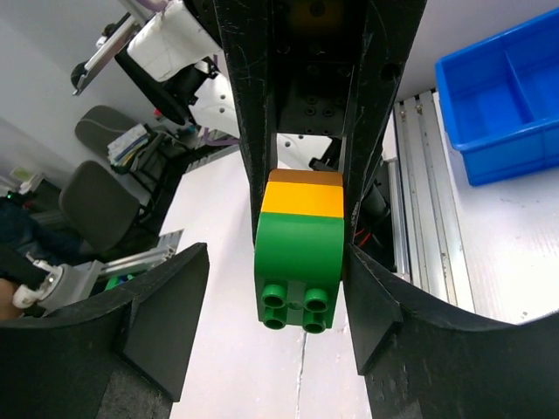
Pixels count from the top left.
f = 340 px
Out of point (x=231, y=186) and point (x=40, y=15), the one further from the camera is point (x=40, y=15).
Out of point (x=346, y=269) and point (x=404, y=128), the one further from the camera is point (x=404, y=128).
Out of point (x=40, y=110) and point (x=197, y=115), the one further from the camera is point (x=40, y=110).
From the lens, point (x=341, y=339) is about forty-four centimetres away.
